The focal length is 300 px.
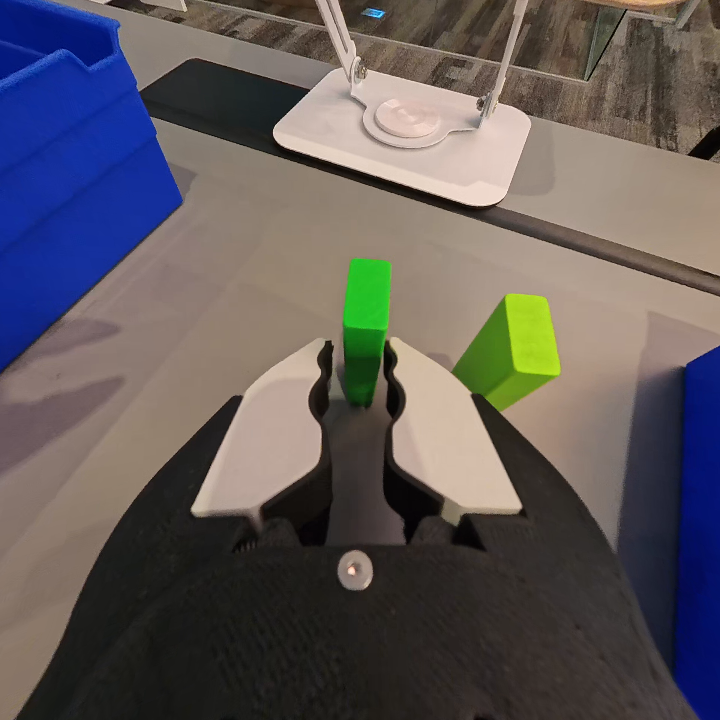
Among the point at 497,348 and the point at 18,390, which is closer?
the point at 497,348

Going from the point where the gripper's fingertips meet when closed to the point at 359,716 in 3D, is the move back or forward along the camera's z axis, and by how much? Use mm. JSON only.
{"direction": "back", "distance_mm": 108}

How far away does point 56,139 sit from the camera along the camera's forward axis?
6.11 inches

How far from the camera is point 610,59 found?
1986 mm

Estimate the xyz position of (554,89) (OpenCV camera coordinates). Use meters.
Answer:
(1.158, -1.613, 1.799)

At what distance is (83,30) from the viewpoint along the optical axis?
167 mm

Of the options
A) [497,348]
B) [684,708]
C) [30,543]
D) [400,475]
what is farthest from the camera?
[30,543]

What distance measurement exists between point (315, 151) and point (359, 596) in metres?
0.327

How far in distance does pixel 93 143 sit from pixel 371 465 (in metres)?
0.239

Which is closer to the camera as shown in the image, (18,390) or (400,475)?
(400,475)

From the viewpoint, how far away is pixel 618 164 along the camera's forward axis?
0.286 metres

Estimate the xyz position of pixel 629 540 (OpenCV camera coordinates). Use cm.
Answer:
(13.5, 9.1, 15.2)

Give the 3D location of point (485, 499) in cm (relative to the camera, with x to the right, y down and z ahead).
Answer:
(2.7, 3.0, 6.5)

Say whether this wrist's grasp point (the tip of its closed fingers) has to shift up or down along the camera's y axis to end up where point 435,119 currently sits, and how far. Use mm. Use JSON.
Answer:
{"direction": "up", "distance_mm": 225}

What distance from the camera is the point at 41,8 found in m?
0.169

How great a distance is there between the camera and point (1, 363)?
17.8 cm

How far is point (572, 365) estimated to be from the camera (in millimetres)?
194

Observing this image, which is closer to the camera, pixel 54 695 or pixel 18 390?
pixel 54 695

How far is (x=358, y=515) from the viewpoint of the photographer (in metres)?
0.154

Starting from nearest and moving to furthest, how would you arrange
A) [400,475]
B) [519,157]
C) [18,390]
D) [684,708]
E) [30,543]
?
[684,708] < [400,475] < [30,543] < [18,390] < [519,157]

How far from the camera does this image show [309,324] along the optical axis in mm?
202

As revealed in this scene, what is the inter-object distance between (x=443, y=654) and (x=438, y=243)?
0.241 metres

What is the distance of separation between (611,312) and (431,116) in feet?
0.800

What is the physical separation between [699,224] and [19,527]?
0.503m

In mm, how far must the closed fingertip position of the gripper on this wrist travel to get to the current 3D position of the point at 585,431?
145

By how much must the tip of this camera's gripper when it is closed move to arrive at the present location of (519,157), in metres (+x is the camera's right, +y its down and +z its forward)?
(0.154, -0.186, 0.142)

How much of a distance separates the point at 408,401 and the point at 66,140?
0.223m
